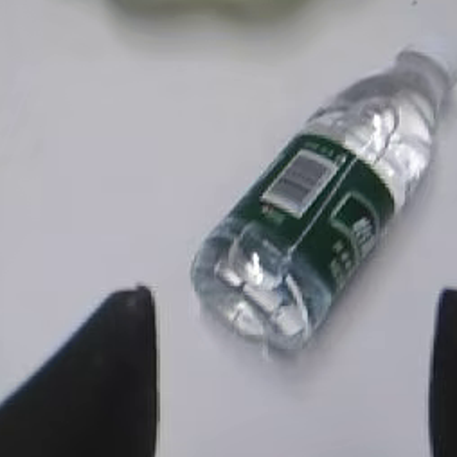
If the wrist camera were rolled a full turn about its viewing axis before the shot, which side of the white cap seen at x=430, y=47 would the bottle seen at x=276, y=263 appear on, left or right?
left

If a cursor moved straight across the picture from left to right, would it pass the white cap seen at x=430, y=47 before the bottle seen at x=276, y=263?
no

